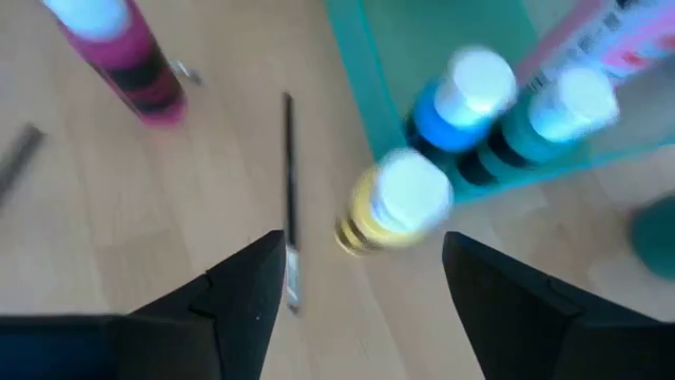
Out of the blue bottle located at <455, 100> and the yellow-and-black paint bottle located at <398, 209>, which one is the farther away? Return JSON.
Answer:
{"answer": "blue bottle"}
I'd like the distance from the camera to the teal bottle located at <548, 119>. Use mm. A rough figure will do. Return JSON.
Answer:
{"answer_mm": 149}
is the thin dark brush located at <289, 185> more distant from the lens than the magenta bottle located at <126, 53>
Return JSON.
Answer:
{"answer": true}
Pick the farther one: the point at <225, 77> or the point at <347, 243>. Return JSON.
Answer:
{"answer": "point at <225, 77>"}
